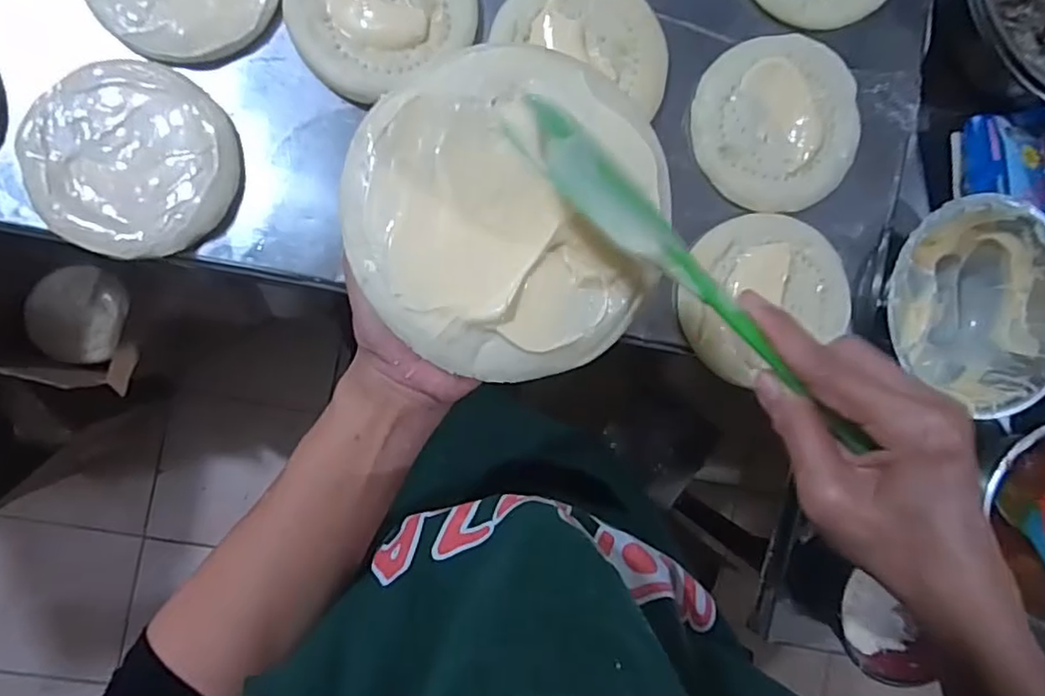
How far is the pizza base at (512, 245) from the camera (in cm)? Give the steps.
Opposite edges: (503, 45), (503, 382)
True size ≈ 15.1 cm
Size in pixels = 382 - 45 = 337 px
Focal length ≈ 610 px
Distance = focal length * true size / size in pixels = 610 * 15.1 / 337 = 27.3 cm
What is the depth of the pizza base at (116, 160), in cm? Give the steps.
Opposite edges: (17, 160), (243, 160)
True size ≈ 17.3 cm
Size in pixels = 243 - 17 = 226 px
Distance = focal length * true size / size in pixels = 610 * 17.3 / 226 = 46.7 cm
